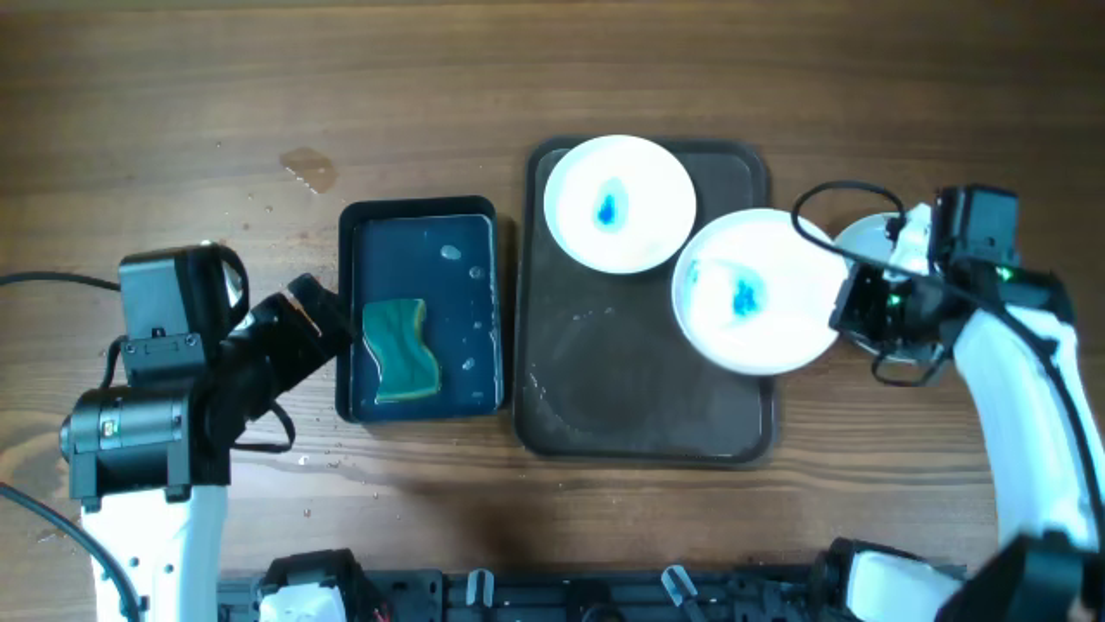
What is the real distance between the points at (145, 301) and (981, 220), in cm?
60.8
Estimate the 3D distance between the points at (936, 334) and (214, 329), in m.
0.554
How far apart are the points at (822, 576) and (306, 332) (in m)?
0.498
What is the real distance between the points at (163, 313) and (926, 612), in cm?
54.0
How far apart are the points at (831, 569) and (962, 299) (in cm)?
28.0
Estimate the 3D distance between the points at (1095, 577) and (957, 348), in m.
0.178
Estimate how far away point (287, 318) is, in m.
0.604
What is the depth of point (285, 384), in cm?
61.4
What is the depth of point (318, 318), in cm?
62.4
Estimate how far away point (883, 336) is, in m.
0.725
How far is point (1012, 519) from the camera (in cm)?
45.7
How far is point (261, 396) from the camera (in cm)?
56.2
